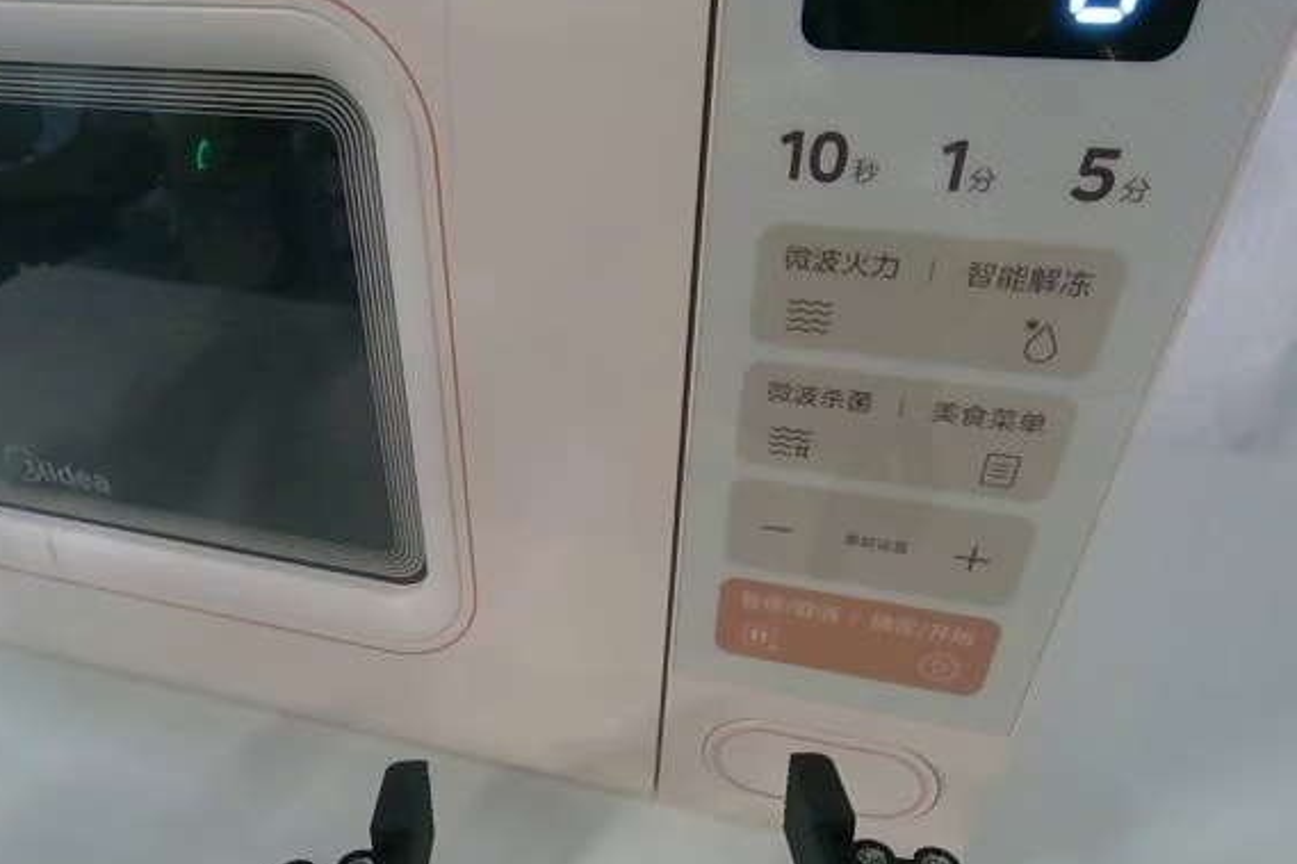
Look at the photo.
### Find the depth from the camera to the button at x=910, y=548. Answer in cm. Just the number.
17.9

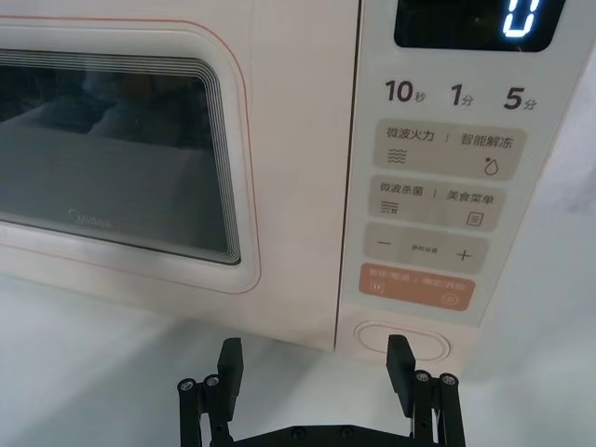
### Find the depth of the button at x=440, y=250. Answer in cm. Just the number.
17.9

